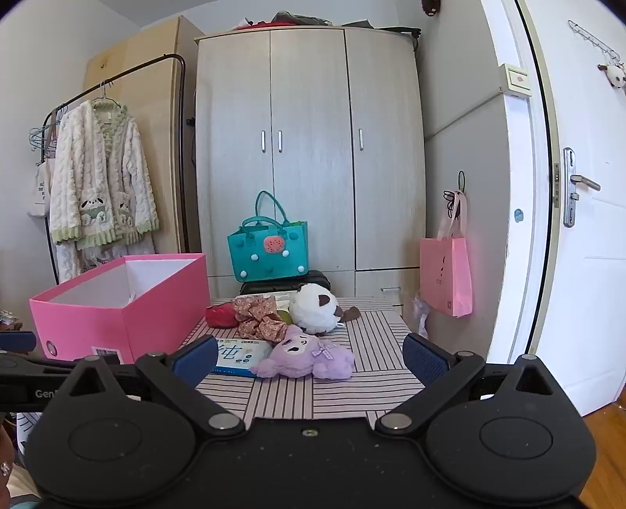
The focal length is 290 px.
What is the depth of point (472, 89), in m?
0.69
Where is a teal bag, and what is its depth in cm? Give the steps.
Pixel: (272, 249)
Edges: (227, 240), (307, 230)
Apparent size = √((307 − 227)² + (240 − 230)²) = 81 px
True size ≈ 29.6 cm
Distance = focal length × true size / apparent size = 290 × 29.6 / 81 = 106.0 cm
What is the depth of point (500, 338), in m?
0.70
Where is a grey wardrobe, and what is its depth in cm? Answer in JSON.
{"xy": [309, 115], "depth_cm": 110.9}
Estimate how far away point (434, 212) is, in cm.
116.6
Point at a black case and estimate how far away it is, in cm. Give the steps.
Pixel: (246, 287)
Edges: (243, 283), (328, 280)
Apparent size = √((328 − 243)² + (283 − 280)²) = 85 px
True size ≈ 32.4 cm
Distance = focal length × true size / apparent size = 290 × 32.4 / 85 = 110.5 cm
